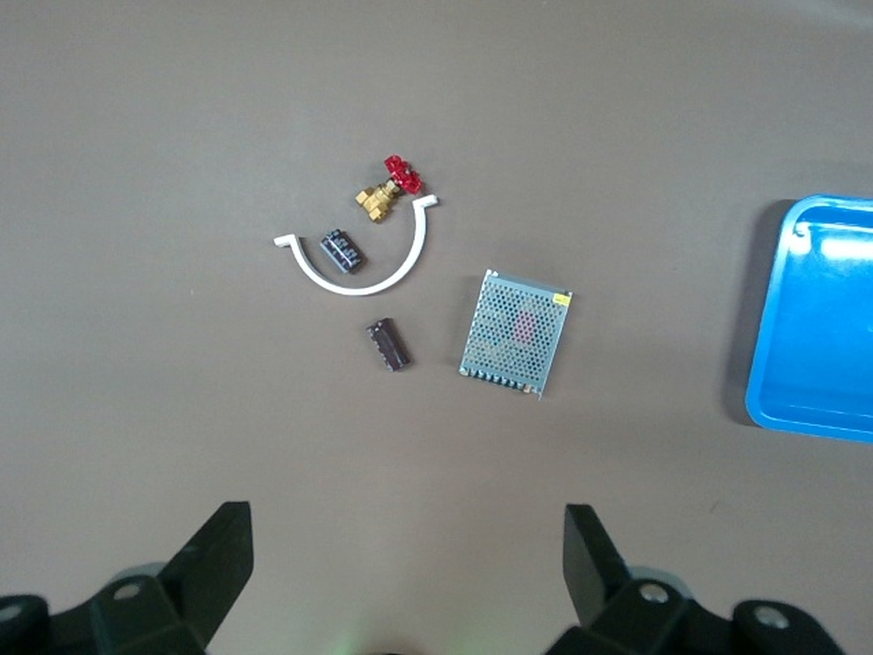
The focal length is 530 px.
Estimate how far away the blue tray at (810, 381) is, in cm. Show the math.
Actual size: about 26.4 cm
Edge pixels: (809, 198), (809, 434)
Size in pixels = 434 - 198 = 236 px
Distance from the camera = focal length * actual size / size in pixels = 530 * 26.4 / 236 = 59.3 cm
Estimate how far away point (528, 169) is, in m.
0.617
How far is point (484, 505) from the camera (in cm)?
67.2
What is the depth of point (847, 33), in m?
0.571
